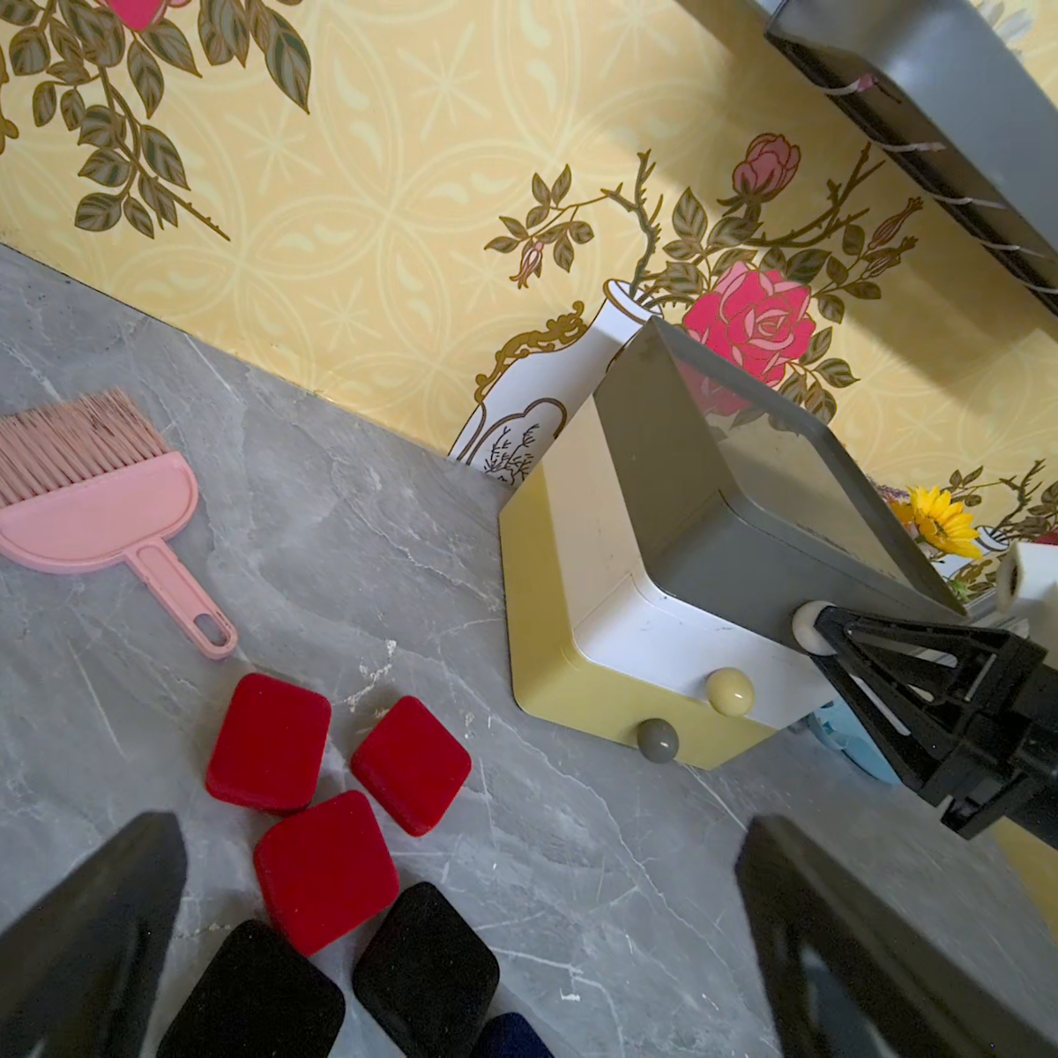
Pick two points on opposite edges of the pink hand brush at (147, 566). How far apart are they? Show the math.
True size ≈ 19.0 cm
Endpoints: (10, 416), (228, 655)
Apparent size = √((228 - 10)² + (655 - 416)²) = 323 px
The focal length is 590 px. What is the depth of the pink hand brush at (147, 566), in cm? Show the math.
Distance from the camera = focal length · true size / apparent size = 590 · 19.0 / 323 = 34.7 cm
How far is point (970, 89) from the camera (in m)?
0.279
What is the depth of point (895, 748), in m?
0.311
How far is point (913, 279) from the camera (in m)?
0.508
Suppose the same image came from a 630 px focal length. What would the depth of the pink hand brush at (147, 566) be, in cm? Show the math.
Distance from the camera = focal length · true size / apparent size = 630 · 19.0 / 323 = 37.1 cm
